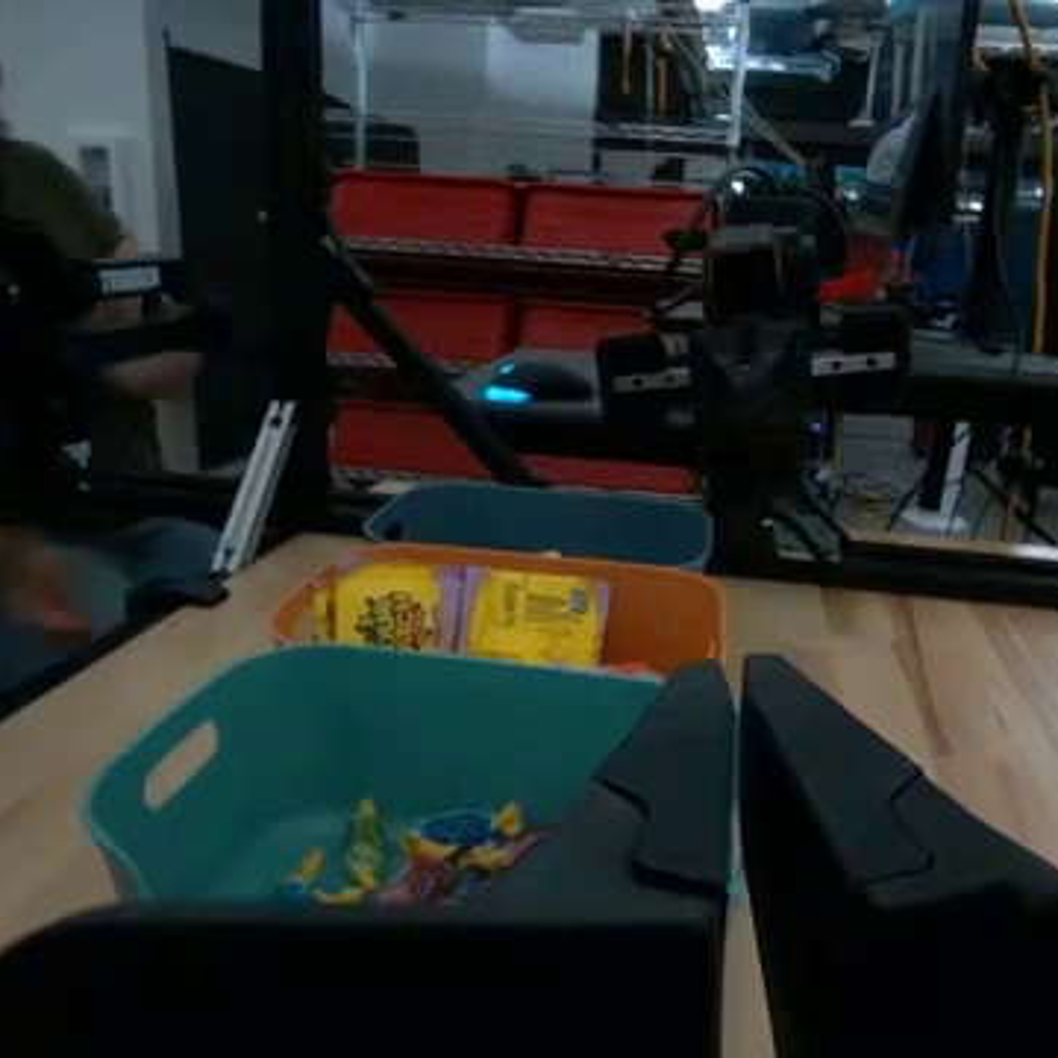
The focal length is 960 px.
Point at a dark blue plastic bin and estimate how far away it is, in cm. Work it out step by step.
Location: (639, 530)
Endpoints: (382, 508), (709, 537)
Apparent size = sqrt((709 - 382)^2 + (537 - 508)^2) = 328 px
True size ≈ 21.4 cm
Distance from the camera = focal length * true size / apparent size = 960 * 21.4 / 328 = 62.6 cm
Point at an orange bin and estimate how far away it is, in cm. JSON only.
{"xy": [662, 636], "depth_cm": 51.0}
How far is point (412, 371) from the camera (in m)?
0.76
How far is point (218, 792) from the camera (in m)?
0.35
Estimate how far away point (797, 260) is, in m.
0.58
